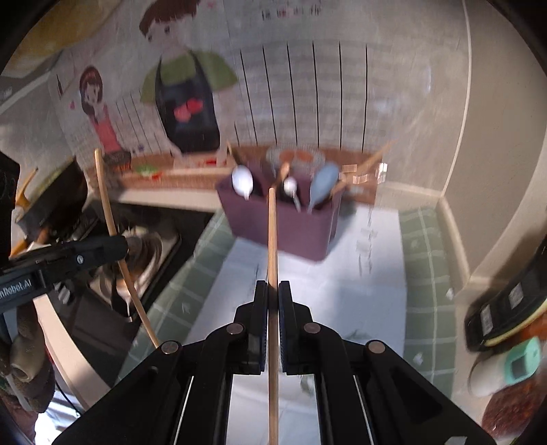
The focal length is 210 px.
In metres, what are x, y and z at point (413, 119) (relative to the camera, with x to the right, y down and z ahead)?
(0.232, -0.186, 0.251)

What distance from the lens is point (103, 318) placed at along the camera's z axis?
28.2 centimetres

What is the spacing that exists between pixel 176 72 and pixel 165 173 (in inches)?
11.47

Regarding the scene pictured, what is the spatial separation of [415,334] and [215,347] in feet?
0.914

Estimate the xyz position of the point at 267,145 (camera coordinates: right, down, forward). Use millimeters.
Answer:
(-9, -170, 387)

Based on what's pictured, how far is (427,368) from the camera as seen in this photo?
17.4 centimetres

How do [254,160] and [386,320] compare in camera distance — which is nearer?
[386,320]

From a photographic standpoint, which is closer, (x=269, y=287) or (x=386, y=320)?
(x=269, y=287)

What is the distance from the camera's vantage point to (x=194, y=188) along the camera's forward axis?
20.48 inches

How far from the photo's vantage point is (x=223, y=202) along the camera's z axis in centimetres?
33.1

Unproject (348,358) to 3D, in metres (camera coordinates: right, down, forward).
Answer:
(0.028, 0.047, 0.065)

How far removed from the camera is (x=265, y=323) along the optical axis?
0.085 m

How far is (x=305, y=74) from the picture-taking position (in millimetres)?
263

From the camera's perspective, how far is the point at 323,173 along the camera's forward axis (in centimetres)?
29.2

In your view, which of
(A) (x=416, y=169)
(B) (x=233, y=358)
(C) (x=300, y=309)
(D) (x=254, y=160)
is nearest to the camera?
(B) (x=233, y=358)

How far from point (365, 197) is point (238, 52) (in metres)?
0.360

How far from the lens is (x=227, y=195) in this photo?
1.022ft

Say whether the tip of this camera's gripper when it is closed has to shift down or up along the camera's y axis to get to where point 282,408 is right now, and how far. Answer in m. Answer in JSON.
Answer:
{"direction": "down", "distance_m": 0.170}

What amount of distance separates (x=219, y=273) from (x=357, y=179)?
30.2 centimetres

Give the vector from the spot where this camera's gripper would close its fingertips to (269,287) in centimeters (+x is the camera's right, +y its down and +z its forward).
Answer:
(-0.3, -0.5, -1.1)

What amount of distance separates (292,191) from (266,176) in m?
0.059

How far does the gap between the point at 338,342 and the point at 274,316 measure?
0.050 meters

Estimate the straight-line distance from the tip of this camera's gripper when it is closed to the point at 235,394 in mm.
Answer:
184

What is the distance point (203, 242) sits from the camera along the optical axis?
1.207 feet

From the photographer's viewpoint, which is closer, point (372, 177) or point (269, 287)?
point (269, 287)

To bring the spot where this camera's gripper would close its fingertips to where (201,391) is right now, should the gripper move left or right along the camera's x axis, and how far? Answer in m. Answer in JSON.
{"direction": "left", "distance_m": 0.022}

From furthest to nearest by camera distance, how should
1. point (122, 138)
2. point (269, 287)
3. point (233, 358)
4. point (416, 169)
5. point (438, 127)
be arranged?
1. point (122, 138)
2. point (416, 169)
3. point (438, 127)
4. point (269, 287)
5. point (233, 358)
